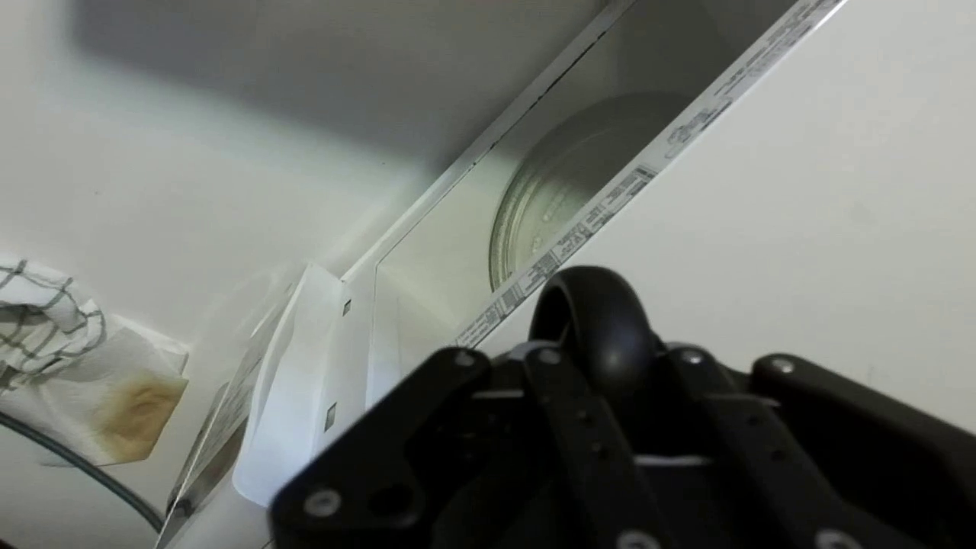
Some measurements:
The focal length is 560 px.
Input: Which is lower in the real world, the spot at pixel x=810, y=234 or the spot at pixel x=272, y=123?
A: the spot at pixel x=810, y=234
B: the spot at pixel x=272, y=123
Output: B
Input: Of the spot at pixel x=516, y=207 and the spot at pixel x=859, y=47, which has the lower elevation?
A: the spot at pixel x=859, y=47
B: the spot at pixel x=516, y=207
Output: B
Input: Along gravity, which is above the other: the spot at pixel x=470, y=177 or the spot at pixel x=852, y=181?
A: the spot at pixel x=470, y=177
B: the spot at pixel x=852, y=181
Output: B
